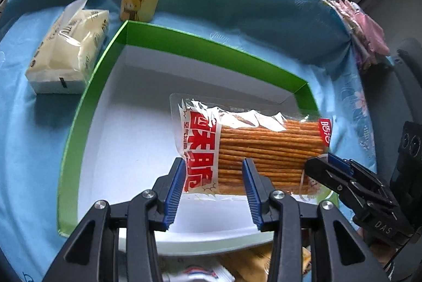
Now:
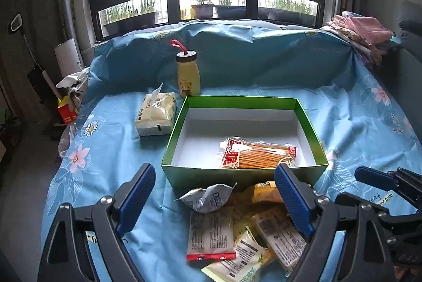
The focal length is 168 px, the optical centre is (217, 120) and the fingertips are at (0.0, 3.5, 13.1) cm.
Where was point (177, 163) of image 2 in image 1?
[91, 168]
